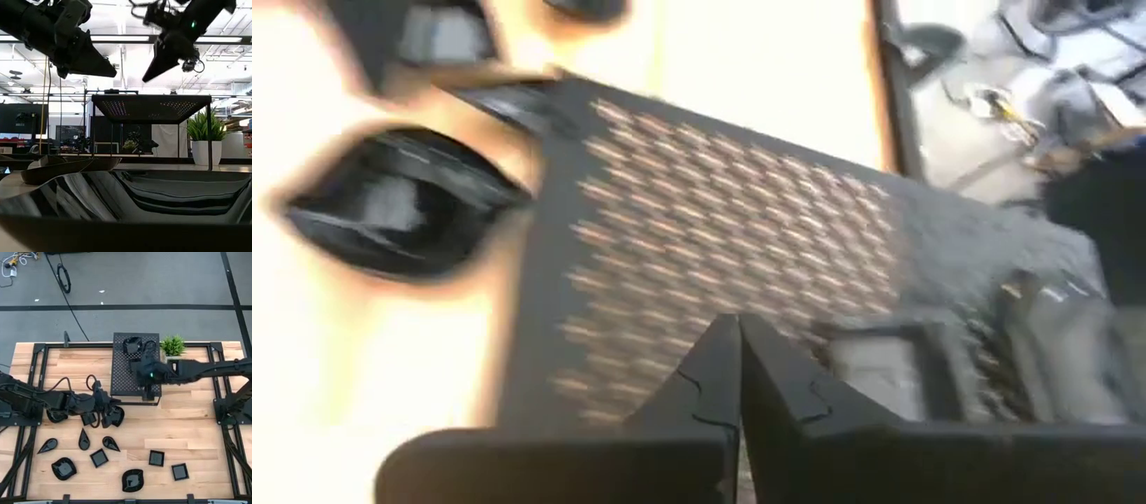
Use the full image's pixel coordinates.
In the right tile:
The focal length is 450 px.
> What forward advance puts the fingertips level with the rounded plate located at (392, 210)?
12.7cm
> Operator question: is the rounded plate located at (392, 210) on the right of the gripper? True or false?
false
